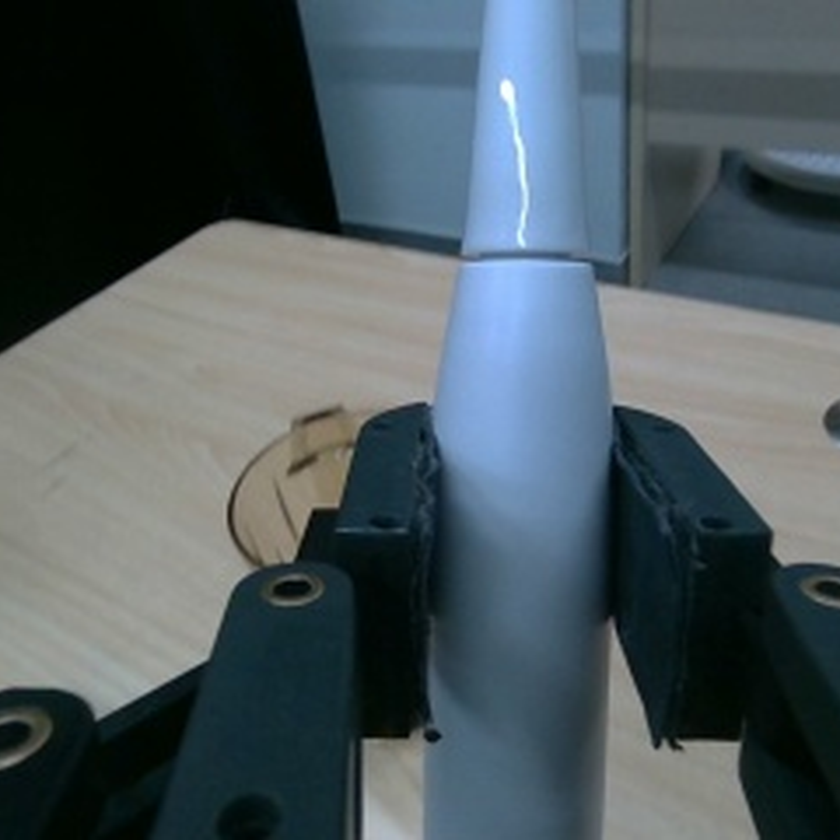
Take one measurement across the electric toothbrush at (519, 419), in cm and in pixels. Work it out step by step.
Real size ≈ 2.2 cm
Edges: (435, 418), (610, 422)
Size in pixels = sqrt((610 - 435)^2 + (422 - 418)^2) = 175 px
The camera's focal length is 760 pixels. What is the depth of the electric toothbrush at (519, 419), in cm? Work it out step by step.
Depth = focal length * real size / size in pixels = 760 * 2.2 / 175 = 9.6 cm
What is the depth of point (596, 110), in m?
1.343
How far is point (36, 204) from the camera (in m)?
1.251
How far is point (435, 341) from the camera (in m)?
0.486
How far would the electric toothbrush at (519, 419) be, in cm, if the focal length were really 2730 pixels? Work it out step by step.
Depth = focal length * real size / size in pixels = 2730 * 2.2 / 175 = 34.3 cm
